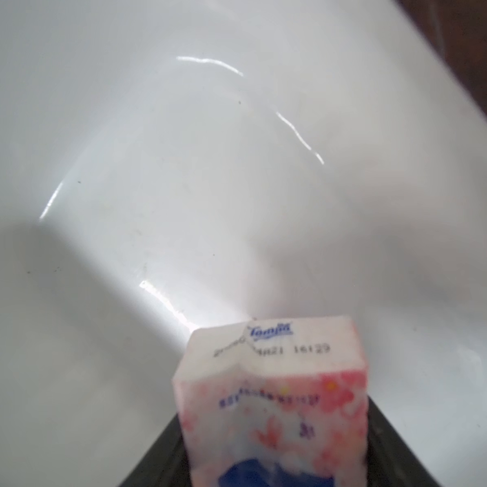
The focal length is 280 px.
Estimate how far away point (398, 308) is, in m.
0.123
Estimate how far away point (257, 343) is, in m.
0.078
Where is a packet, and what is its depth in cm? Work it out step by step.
Position in the image: (271, 381)
Edge pixels: (176, 403), (367, 403)
Span in the image = 367 - 176 = 191 px
Physical span ≈ 4.8 cm
Distance from the camera = focal length × physical span / span in the image = 280 × 4.8 / 191 = 7.0 cm
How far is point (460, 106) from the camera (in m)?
0.112
